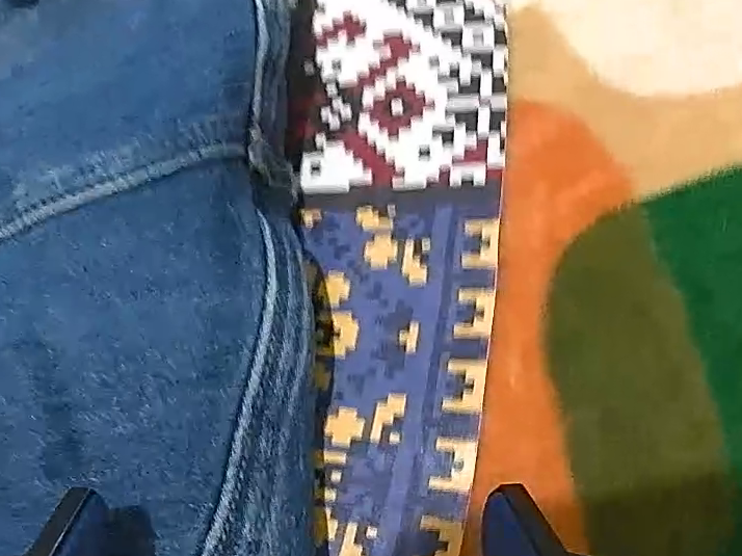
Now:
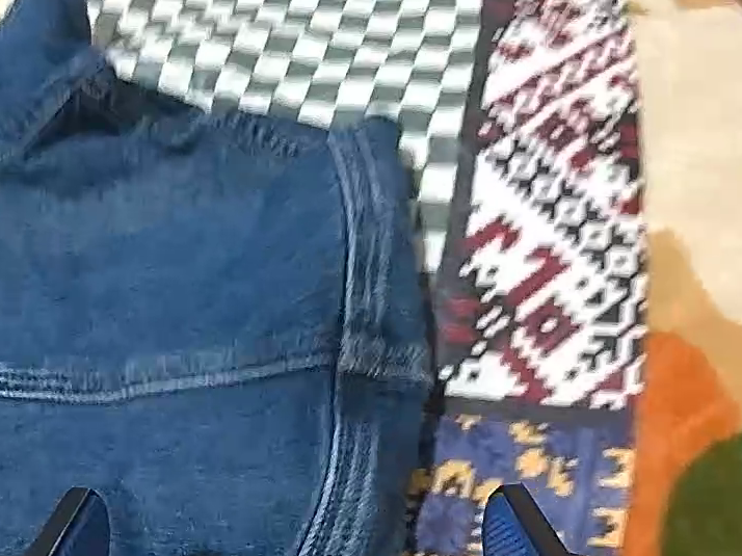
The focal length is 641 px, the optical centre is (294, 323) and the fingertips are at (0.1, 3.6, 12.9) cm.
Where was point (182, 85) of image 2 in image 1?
out of view
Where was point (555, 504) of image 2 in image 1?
[410, 294]
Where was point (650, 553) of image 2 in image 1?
[532, 345]
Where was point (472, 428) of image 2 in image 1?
[314, 223]
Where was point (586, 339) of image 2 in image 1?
[440, 115]
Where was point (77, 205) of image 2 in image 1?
out of view
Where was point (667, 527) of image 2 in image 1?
[552, 312]
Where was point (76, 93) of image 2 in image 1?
out of view
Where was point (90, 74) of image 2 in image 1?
out of view
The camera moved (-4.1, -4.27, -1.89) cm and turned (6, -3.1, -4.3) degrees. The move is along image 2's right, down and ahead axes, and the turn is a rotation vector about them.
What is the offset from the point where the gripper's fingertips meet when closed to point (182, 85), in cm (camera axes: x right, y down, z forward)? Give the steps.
Same point in image 1: out of view, so can't triangulate
Estimated depth ≈ 28.9 cm
Right of the camera ≈ -5.4 cm
Down from the camera ≈ -11.4 cm
From the fingertips = (right, down, depth) - fingertips = (-5.4, -11.4, 28.9) - (0.1, 3.6, 12.9) = (-5.5, -15.0, 16.0) cm
Between the fingers? no
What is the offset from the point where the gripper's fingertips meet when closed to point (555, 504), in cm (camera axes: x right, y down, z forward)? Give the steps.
Same point in image 1: (410, 294)
Lens distortion: too large to triangulate
Estimated depth ≈ 17.5 cm
Right of the camera ≈ 7.8 cm
Down from the camera ≈ 5.4 cm
From the fingertips = (right, down, depth) - fingertips = (7.8, 5.4, 17.5) - (0.1, 3.6, 12.9) = (7.7, 1.8, 4.6) cm
Between the fingers? no
